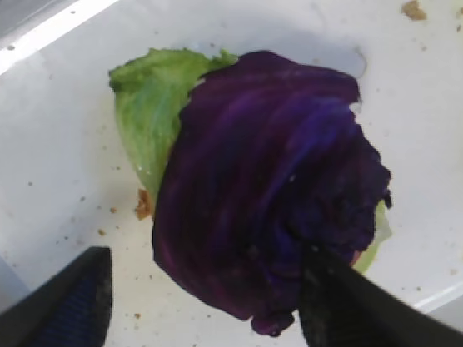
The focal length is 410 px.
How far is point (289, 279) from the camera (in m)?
0.14
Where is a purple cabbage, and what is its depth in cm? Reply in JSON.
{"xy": [269, 187], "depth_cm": 12.9}
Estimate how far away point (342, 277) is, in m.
0.10
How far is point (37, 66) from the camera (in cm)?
15.6
